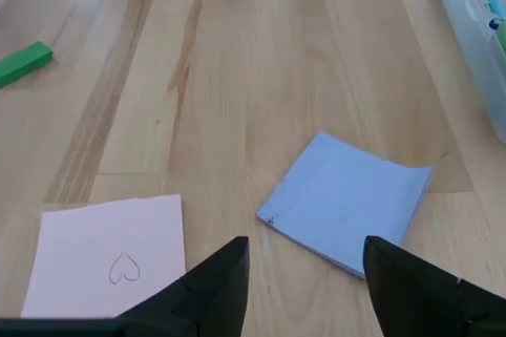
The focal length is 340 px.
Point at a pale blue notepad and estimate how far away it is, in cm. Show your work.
Location: (348, 195)
Opposite edges: (292, 166), (406, 228)
Size in the image = sqrt((406 - 292)^2 + (228 - 166)^2) = 130 px
Actual size: about 7.5 cm
Distance from the camera = focal length * actual size / size in the image = 340 * 7.5 / 130 = 19.6 cm
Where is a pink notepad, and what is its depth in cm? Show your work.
Location: (109, 260)
Opposite edges: (34, 265), (184, 252)
Size in the image = sqrt((184 - 34)^2 + (265 - 252)^2) = 151 px
Actual size: about 7.6 cm
Distance from the camera = focal length * actual size / size in the image = 340 * 7.6 / 151 = 17.1 cm
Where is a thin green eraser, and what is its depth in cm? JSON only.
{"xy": [27, 59], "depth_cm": 26.4}
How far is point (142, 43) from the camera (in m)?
0.282
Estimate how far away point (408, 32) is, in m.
0.287
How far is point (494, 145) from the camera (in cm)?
22.3
